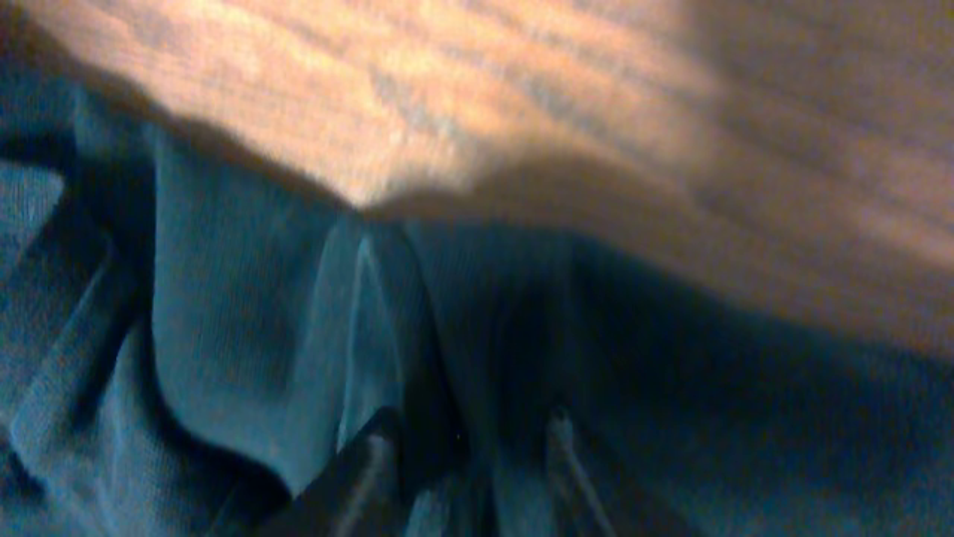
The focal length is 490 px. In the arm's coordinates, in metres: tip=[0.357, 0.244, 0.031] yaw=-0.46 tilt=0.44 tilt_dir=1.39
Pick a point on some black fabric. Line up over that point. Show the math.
Black fabric: pixel (227, 315)
Spot straight below the gripper: (479, 422)
Gap right in the picture ≈ -0.060 m
Gap up in the picture ≈ 0.023 m
Picture right, in the arm's axes = (cos(yaw), sin(yaw)) = (cos(-0.46), sin(-0.46)) = (0.896, -0.444)
Picture up, in the arm's axes = (-sin(yaw), cos(yaw)) = (0.444, 0.896)
Move = gap right × picture right + gap up × picture up = -0.060 × (0.896, -0.444) + 0.023 × (0.444, 0.896) = (-0.044, 0.047) m
Target = tip + move = (0.357, 0.244) + (-0.044, 0.047) = (0.313, 0.291) m
Length of the move = √((-0.044)² + 0.047²) = 0.064 m
Lined up to begin with (within 0.02 m)? 0.064 ≥ 0.02, so no
